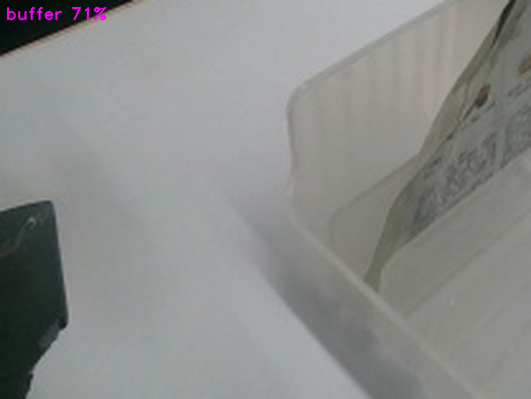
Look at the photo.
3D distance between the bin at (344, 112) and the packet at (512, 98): 7.0 cm
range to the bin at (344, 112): 23.7 cm
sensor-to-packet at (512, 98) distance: 19.1 cm
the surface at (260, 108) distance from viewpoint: 34.9 cm
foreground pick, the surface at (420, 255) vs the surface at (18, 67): The surface at (420, 255)
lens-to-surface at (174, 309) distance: 26.8 cm
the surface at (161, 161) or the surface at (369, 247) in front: The surface at (369, 247)
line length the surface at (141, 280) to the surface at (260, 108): 13.4 cm
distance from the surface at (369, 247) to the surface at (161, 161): 14.9 cm
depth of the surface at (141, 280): 27.9 cm
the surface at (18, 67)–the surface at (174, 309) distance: 24.6 cm
